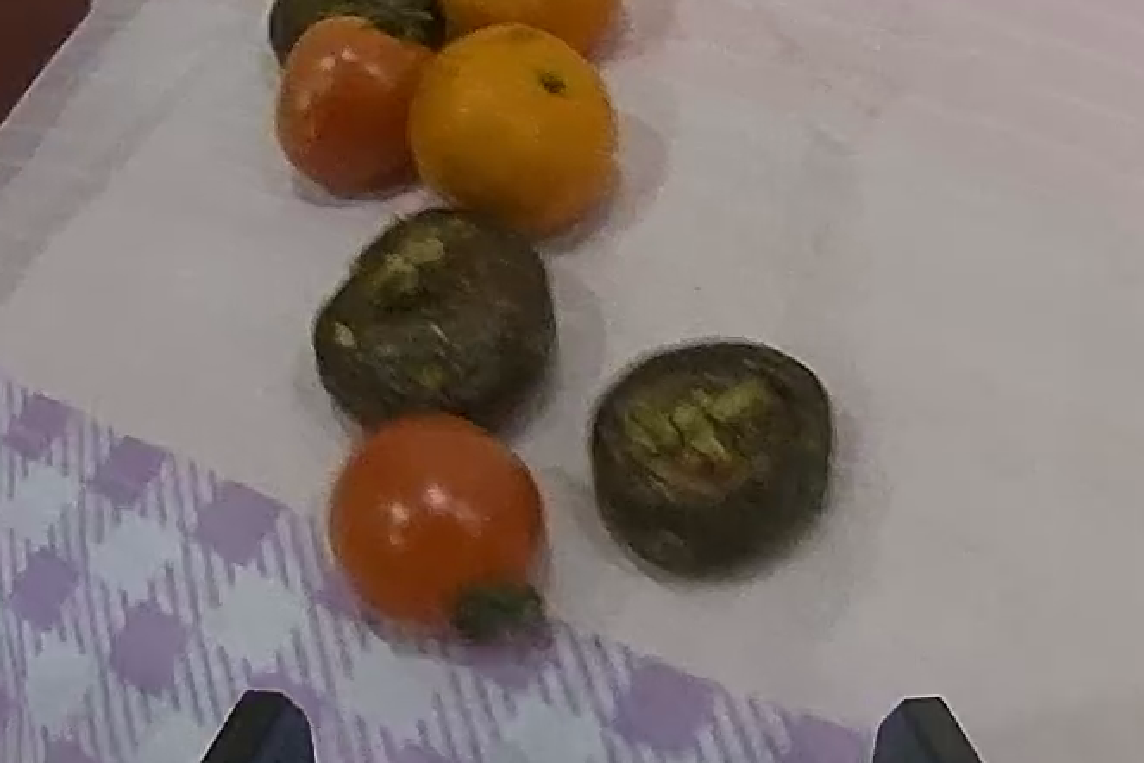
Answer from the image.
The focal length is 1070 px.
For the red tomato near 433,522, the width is 3 cm.
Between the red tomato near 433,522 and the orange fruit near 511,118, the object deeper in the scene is the orange fruit.
